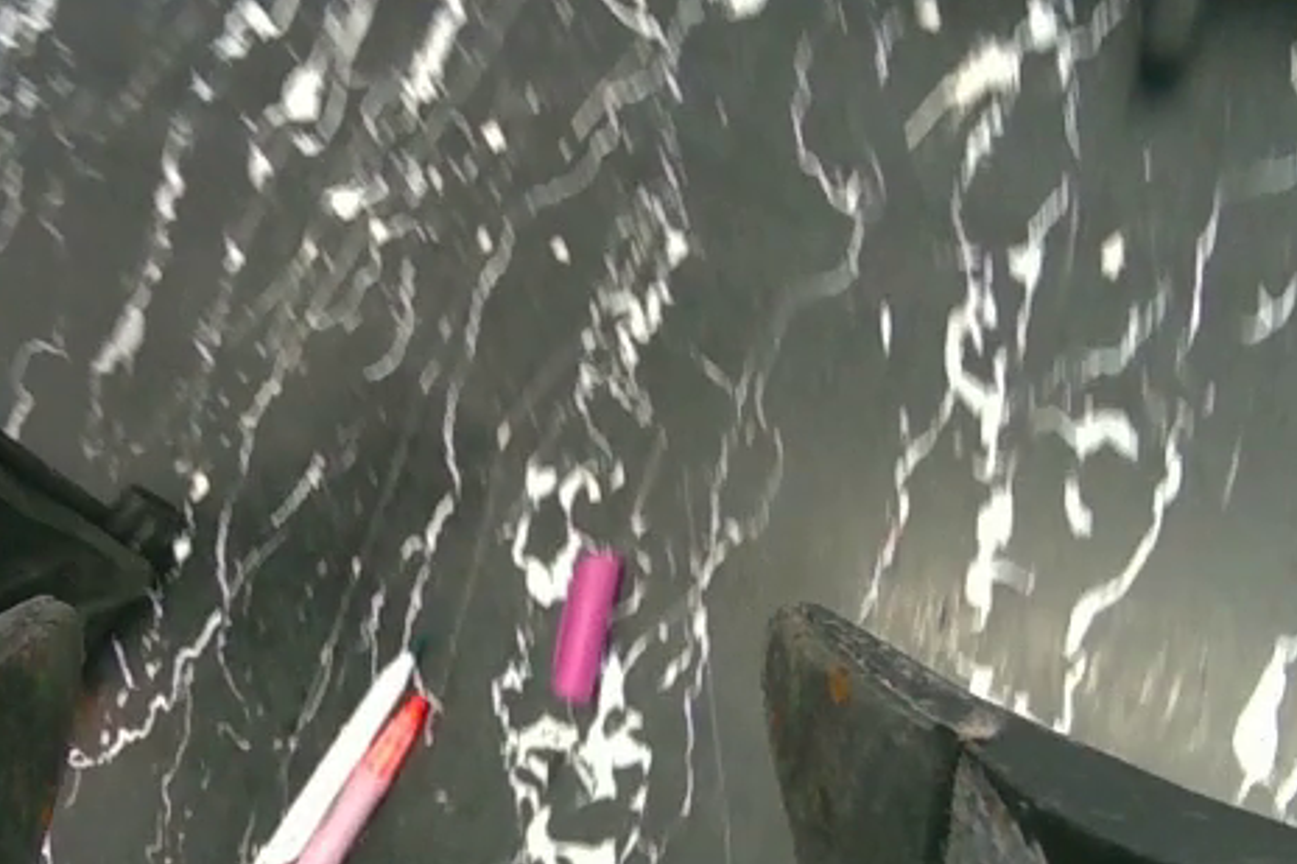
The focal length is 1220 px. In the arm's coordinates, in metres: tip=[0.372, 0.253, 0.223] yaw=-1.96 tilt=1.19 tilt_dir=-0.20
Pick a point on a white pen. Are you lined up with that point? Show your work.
White pen: at (392, 683)
Where the gripper would land if lowered vertically: (759, 731)
Offset right in the picture: about -0.108 m
Offset up in the picture: about 0.017 m
Picture right, in the arm's axes = (cos(yaw), sin(yaw)) = (cos(-1.96), sin(-1.96)) = (-0.379, -0.925)
Picture up, in the arm's axes = (-sin(yaw), cos(yaw)) = (0.925, -0.379)
Move = offset right * picture right + offset up * picture up = -0.108 * (-0.379, -0.925) + 0.017 * (0.925, -0.379) = (0.057, 0.093) m
Goal = tip + move = (0.372, 0.253) + (0.057, 0.093) = (0.429, 0.346) m
Distance to move = sqrt(0.057^2 + 0.093^2) = 0.109 m
Lined up (within 0.02 m)? 0.109 >= 0.02, so no
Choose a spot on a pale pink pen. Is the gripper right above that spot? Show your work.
Pale pink pen: at (375, 773)
Where the gripper would land if lowered vertically: (759, 731)
Offset right in the picture: about -0.112 m
Offset up in the picture: about -0.008 m
Picture right, in the arm's axes = (cos(yaw), sin(yaw)) = (cos(-1.96), sin(-1.96)) = (-0.379, -0.925)
Picture up, in the arm's axes = (-sin(yaw), cos(yaw)) = (0.925, -0.379)
Move = offset right * picture right + offset up * picture up = -0.112 * (-0.379, -0.925) + (-0.008) * (0.925, -0.379) = (0.035, 0.107) m
Goal = tip + move = (0.372, 0.253) + (0.035, 0.107) = (0.407, 0.360) m
Distance to move = sqrt(0.035^2 + 0.107^2) = 0.113 m
Lined up (within 0.02 m)? 0.113 >= 0.02, so no
